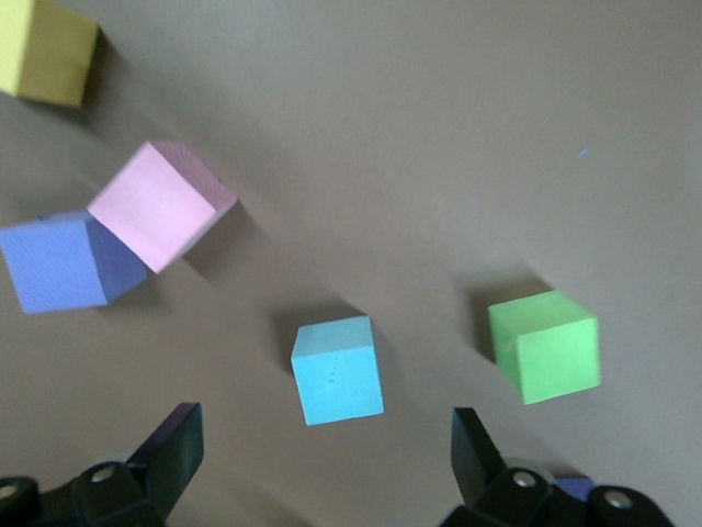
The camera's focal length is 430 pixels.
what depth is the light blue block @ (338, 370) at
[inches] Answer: 12.4 inches.
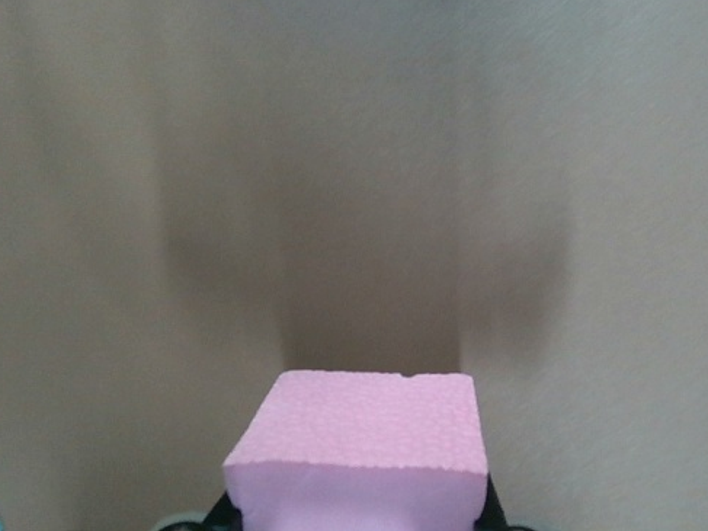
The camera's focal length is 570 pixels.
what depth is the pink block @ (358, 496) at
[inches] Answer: 4.7 inches.
